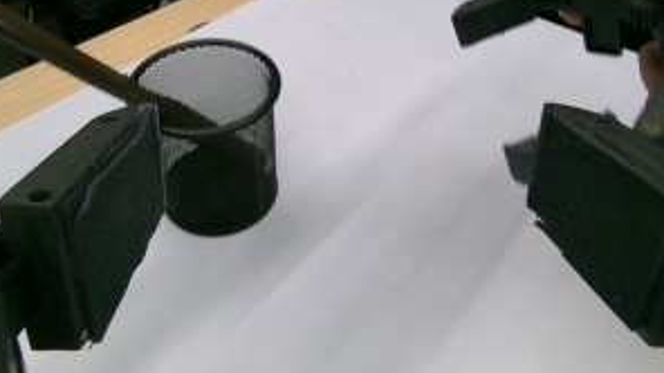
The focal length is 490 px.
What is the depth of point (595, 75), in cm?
47.1
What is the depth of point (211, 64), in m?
0.323
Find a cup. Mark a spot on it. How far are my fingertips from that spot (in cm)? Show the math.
Where the fingertips would meet: pixel (360, 158), depth ≈ 11.2 cm
Cup: pixel (216, 75), depth ≈ 32.7 cm
Forward = object depth - fingertip depth = 32.7 - 11.2 = 21.5 cm
Right of the fingertips ≈ -7.6 cm
Down from the fingertips ≈ -4.3 cm
Total distance = sqrt(forward^2 + right^2 + down^2) = sqrt(21.5^2 + (-7.6)^2 + (-4.3)^2) = 23.2 cm
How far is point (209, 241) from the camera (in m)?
0.323
